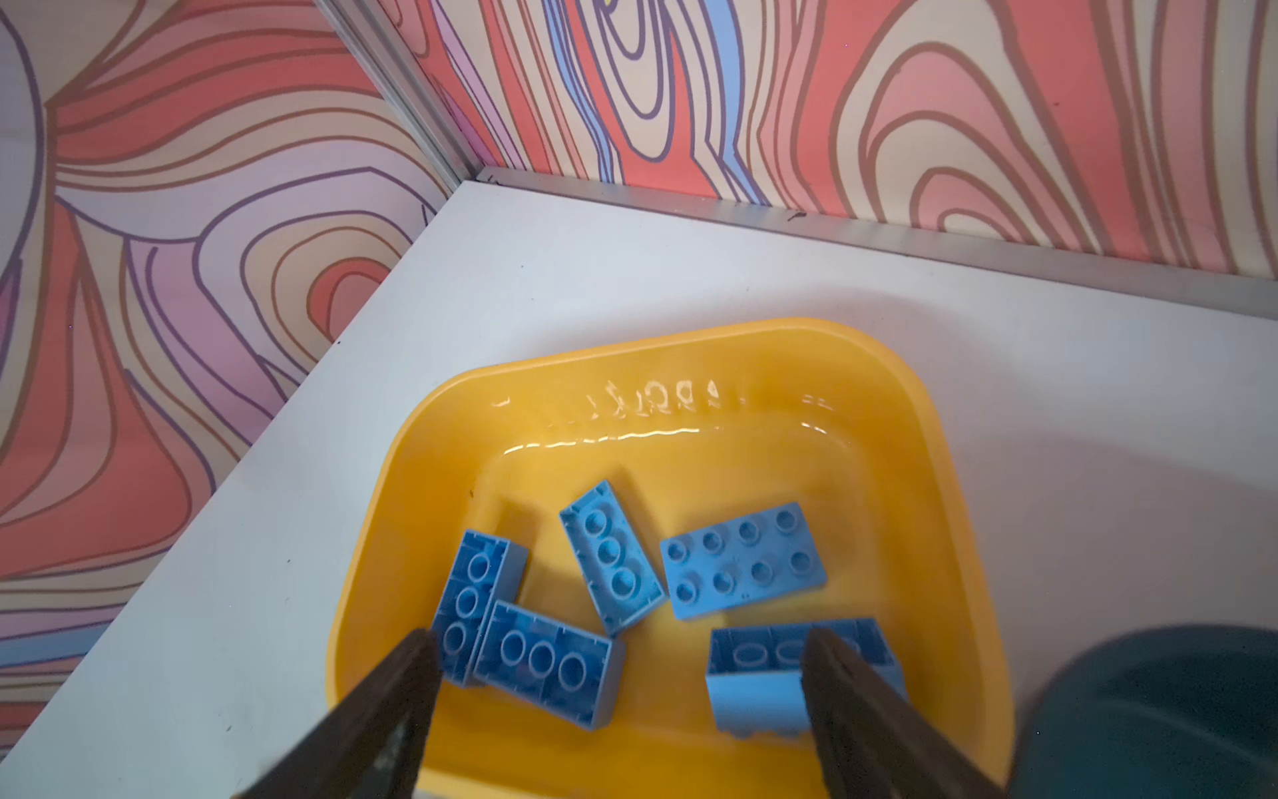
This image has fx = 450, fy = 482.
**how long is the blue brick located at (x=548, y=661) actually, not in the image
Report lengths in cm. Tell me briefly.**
close to 6.7 centimetres

